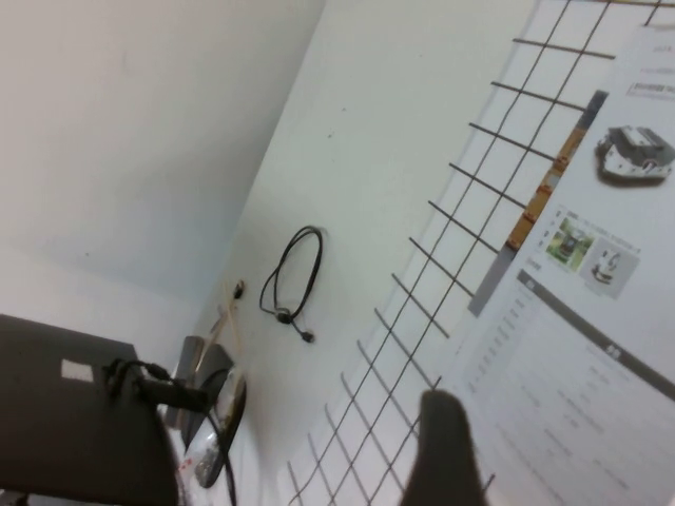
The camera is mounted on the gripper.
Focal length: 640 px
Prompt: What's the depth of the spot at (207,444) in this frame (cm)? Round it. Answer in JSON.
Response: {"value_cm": 89}

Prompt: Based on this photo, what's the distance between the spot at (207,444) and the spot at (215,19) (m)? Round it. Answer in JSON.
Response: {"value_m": 0.73}

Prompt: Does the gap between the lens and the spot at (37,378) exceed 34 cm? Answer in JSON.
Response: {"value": true}

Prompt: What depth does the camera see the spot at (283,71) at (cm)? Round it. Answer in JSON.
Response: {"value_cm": 122}

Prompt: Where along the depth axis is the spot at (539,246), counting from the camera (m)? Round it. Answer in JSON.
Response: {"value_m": 0.45}

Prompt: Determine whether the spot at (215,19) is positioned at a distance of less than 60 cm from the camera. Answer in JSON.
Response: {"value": false}

